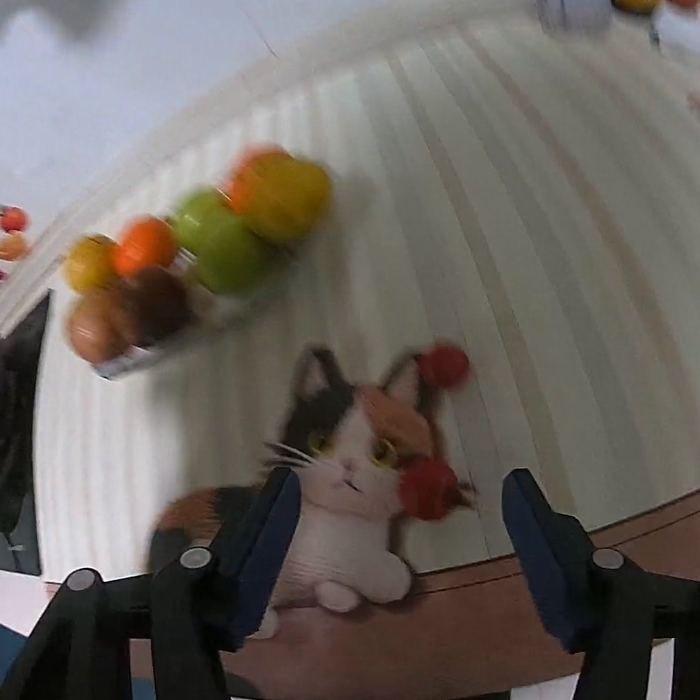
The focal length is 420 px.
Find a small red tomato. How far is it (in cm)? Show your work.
Pixel: (445, 365)
Opposite edges: (419, 365), (469, 365)
Apparent size = 469 − 419 = 50 px
Actual size ≈ 2.8 cm
Distance = focal length × actual size ÷ apparent size = 420 × 2.8 ÷ 50 = 23.5 cm
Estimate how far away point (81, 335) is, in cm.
26.9
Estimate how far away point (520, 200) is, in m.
0.239
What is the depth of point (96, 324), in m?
0.271
